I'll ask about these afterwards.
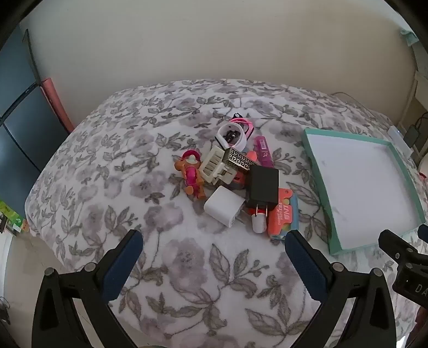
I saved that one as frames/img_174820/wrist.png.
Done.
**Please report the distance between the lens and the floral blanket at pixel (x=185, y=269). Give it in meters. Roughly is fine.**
The floral blanket at pixel (x=185, y=269) lies at roughly 0.19 m from the camera.

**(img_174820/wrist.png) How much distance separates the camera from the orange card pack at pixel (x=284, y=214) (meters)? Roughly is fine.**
The orange card pack at pixel (x=284, y=214) is at a depth of 0.20 m.

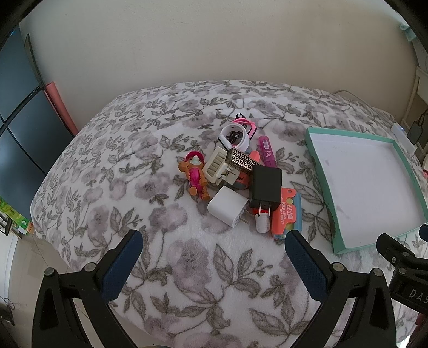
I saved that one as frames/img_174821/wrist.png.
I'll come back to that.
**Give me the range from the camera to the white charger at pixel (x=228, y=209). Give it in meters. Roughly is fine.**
Measured from the camera, the white charger at pixel (x=228, y=209) is 0.21 m away.

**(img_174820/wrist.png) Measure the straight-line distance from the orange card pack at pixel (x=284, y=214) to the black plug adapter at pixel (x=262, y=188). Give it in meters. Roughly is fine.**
The distance from the orange card pack at pixel (x=284, y=214) to the black plug adapter at pixel (x=262, y=188) is 0.05 m.

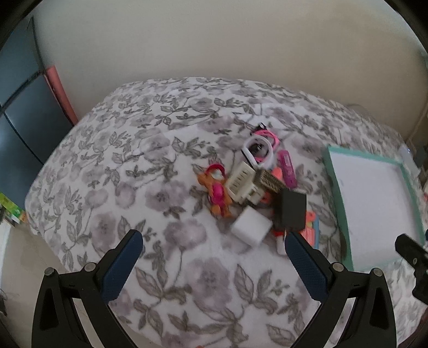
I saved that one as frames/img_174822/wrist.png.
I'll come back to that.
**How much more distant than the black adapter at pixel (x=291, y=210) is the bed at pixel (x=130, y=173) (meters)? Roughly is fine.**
Behind the black adapter at pixel (x=291, y=210), at a greater camera distance, sits the bed at pixel (x=130, y=173), by 0.12 m.

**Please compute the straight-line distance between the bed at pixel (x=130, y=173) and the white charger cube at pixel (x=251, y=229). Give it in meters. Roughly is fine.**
The Euclidean distance from the bed at pixel (x=130, y=173) to the white charger cube at pixel (x=251, y=229) measures 0.25 m.

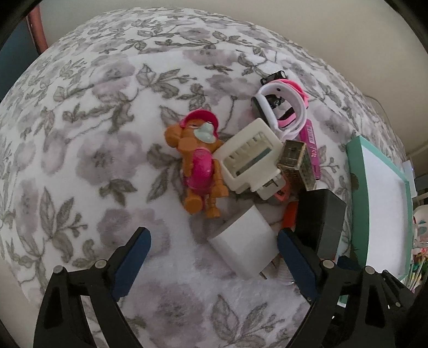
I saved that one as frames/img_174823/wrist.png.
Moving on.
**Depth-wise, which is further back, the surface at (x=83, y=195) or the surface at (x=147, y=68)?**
Of the surface at (x=83, y=195) and the surface at (x=147, y=68), the one with the larger depth is the surface at (x=147, y=68).

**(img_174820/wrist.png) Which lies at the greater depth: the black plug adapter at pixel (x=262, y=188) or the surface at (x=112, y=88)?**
Comparing how far the black plug adapter at pixel (x=262, y=188) and the surface at (x=112, y=88) are from the camera, the farther is the surface at (x=112, y=88).

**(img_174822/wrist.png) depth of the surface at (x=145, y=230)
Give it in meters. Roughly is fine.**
The estimated depth of the surface at (x=145, y=230) from the camera is 0.23 m.

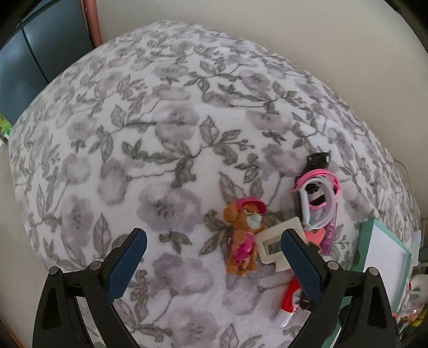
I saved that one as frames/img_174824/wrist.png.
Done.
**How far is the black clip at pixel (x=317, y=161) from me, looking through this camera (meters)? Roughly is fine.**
From where the picture was taken, the black clip at pixel (x=317, y=161) is about 0.21 m away.

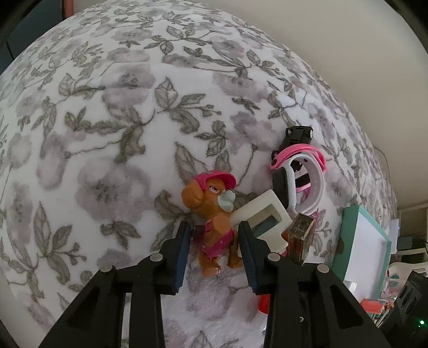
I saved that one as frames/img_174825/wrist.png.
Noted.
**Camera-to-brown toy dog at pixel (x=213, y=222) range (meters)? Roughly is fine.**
From the lens, the brown toy dog at pixel (x=213, y=222) is about 0.10 m away.

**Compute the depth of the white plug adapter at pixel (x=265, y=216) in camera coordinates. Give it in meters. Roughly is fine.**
The estimated depth of the white plug adapter at pixel (x=265, y=216) from the camera is 0.12 m.

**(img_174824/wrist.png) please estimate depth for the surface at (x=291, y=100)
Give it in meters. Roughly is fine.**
The distance from the camera to the surface at (x=291, y=100) comes out to 0.28 m.

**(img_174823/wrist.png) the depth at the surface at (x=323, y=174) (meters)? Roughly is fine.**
The photo places the surface at (x=323, y=174) at a depth of 0.17 m.

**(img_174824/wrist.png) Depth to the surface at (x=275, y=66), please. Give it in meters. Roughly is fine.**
The range from the camera to the surface at (x=275, y=66) is 0.33 m.

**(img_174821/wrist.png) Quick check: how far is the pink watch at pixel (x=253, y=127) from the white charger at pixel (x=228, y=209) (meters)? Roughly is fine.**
Going straight from the pink watch at pixel (x=253, y=127) to the white charger at pixel (x=228, y=209) covers 0.16 m.

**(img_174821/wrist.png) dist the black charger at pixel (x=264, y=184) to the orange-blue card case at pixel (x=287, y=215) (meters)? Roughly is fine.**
The distance separating the black charger at pixel (x=264, y=184) and the orange-blue card case at pixel (x=287, y=215) is roughly 0.05 m.

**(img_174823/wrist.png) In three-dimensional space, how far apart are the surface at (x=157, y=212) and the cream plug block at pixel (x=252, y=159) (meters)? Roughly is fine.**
distance from the surface at (x=157, y=212) to the cream plug block at pixel (x=252, y=159) is roughly 0.08 m

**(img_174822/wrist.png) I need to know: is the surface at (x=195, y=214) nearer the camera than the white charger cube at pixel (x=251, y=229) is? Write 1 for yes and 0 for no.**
0

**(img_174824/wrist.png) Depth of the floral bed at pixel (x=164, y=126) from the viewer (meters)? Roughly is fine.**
The depth of the floral bed at pixel (x=164, y=126) is 0.22 m.

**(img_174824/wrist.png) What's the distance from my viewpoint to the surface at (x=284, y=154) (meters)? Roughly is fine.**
The surface at (x=284, y=154) has a depth from the camera of 0.23 m.

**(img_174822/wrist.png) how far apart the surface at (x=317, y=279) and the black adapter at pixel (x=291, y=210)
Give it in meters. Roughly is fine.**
Straight-line distance, the surface at (x=317, y=279) to the black adapter at pixel (x=291, y=210): 0.13 m.

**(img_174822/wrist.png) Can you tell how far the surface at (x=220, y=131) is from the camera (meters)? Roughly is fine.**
The camera is separated from the surface at (x=220, y=131) by 0.35 m.

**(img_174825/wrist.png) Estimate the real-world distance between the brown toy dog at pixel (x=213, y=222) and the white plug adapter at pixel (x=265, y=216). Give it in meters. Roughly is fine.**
Straight-line distance, the brown toy dog at pixel (x=213, y=222) to the white plug adapter at pixel (x=265, y=216): 0.04 m.

